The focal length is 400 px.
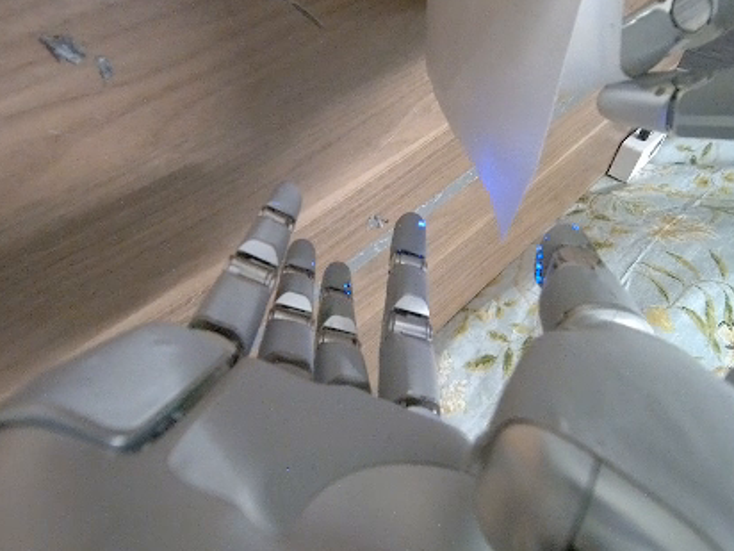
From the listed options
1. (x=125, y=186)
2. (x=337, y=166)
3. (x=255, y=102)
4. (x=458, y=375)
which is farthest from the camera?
(x=458, y=375)

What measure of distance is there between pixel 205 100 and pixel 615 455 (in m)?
0.224

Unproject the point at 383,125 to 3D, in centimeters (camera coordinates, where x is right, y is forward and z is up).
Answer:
(1.4, 30.9, 10.5)

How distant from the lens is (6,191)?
0.574 feet

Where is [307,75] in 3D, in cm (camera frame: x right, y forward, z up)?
(-3.5, 24.2, 10.8)

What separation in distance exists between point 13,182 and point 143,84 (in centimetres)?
6.6

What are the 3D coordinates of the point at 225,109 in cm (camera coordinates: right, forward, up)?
(-7.5, 22.0, 8.1)

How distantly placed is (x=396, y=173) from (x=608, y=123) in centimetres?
54.4

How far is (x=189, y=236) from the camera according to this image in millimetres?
243

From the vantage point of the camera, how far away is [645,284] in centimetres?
59.2

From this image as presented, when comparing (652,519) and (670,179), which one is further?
(670,179)

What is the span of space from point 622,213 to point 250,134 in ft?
2.430

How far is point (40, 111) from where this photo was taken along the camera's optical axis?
0.557 feet

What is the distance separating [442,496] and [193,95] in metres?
0.210

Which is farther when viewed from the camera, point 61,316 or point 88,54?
point 61,316

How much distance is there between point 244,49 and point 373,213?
168 millimetres

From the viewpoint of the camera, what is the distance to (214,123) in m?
0.220

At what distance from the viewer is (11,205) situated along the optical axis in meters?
0.178

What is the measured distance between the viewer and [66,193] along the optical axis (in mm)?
190

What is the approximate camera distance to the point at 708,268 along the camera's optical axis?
587 millimetres

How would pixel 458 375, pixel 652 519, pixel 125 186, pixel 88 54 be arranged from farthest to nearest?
pixel 458 375, pixel 125 186, pixel 88 54, pixel 652 519

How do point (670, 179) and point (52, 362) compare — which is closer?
point (52, 362)

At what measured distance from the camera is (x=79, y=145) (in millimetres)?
184
